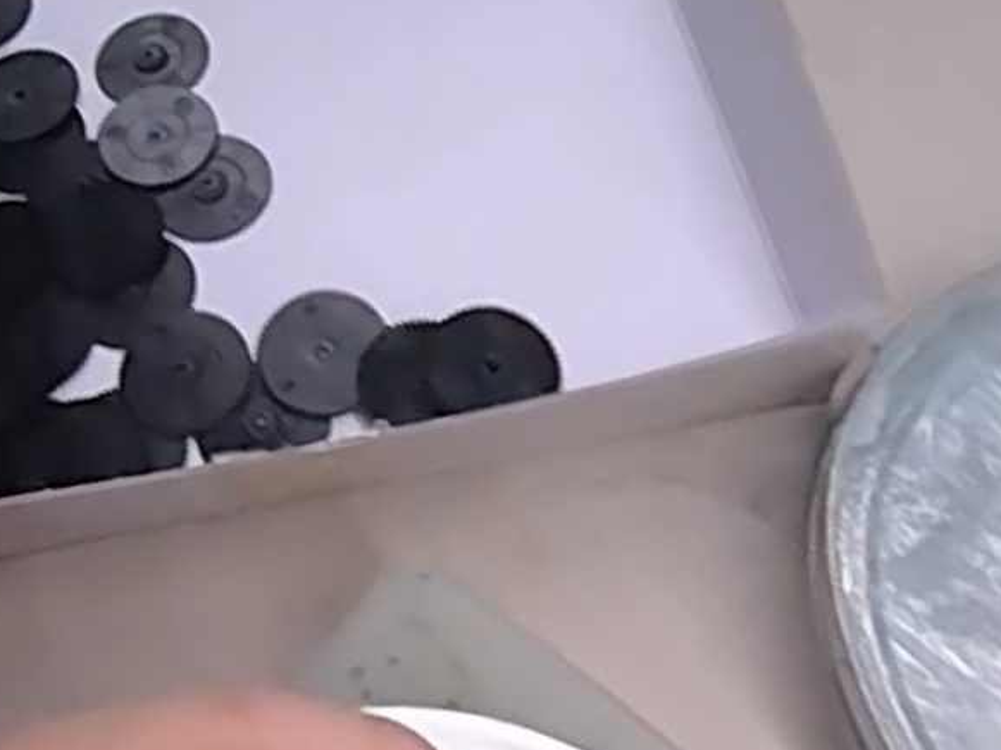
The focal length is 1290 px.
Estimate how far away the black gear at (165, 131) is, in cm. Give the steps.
Edge pixels: (97, 137), (219, 137)
Real size ~ 2.8 cm
Size in the image = 219 - 97 = 122 px
Depth = focal length * real size / size in the image = 1290 * 2.8 / 122 = 29.6 cm
